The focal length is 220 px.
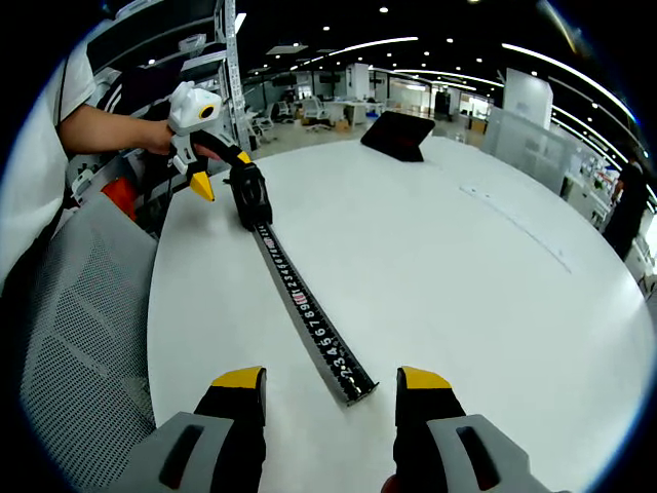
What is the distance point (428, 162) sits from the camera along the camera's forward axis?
1.583 ft

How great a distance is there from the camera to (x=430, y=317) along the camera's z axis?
7.20 inches

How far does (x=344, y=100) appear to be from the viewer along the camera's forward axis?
13.717ft

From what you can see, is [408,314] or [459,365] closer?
[459,365]

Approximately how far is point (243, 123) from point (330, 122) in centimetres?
398.0

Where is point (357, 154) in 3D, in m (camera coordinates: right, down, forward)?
(0.071, -0.281, 0.522)

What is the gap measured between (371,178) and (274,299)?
0.31 metres

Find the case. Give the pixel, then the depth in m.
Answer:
[248, 196], 0.265 m

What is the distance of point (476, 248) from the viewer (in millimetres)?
248

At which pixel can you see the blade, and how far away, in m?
[309,309], 0.184 m

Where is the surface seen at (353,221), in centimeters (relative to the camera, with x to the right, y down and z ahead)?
(3.1, -5.5, 29.4)

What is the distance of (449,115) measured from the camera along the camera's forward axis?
4.12 meters

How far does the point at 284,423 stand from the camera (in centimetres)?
12.4

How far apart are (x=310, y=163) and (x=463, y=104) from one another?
607.3 cm

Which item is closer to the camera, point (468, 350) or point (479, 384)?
point (479, 384)

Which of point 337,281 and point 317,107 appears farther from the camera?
point 317,107

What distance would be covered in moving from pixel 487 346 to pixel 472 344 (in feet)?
0.06

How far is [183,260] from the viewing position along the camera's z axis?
0.26 metres

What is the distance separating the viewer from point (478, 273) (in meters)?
0.22
